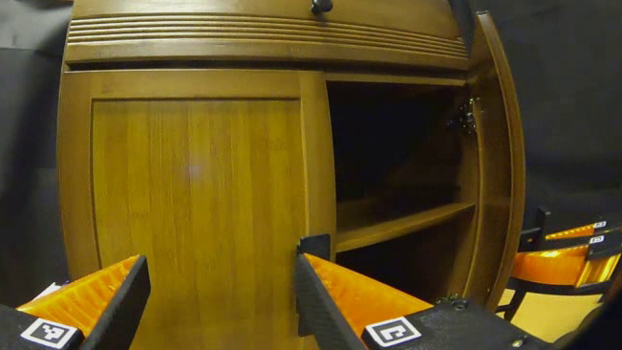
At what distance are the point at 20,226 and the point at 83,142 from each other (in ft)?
1.669

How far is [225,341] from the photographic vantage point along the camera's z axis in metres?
0.162

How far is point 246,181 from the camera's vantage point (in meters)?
0.160

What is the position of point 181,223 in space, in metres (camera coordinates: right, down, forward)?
(-0.065, 0.030, 0.146)

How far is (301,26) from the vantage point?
175 millimetres

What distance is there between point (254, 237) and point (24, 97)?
56.6 cm

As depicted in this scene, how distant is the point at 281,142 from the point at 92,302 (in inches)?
5.08

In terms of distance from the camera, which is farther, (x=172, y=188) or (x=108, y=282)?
(x=172, y=188)

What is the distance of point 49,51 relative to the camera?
0.385 meters

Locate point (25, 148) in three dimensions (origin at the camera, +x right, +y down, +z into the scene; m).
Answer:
(-0.516, -0.026, 0.381)

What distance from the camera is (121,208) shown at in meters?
0.132

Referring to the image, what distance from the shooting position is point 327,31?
0.183 metres

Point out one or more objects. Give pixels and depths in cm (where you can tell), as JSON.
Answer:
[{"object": "cabinet", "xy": [271, 27], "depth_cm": 16.7}, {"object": "shelf", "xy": [407, 223]}, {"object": "round knob", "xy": [321, 2], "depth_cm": 17.1}]

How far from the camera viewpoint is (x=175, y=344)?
15.0cm

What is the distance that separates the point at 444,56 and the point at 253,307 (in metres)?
0.259

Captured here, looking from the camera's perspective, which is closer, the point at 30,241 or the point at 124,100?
the point at 124,100

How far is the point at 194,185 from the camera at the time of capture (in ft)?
0.487

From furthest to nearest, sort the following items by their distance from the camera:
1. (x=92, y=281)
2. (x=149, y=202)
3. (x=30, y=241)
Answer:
(x=30, y=241) > (x=149, y=202) > (x=92, y=281)
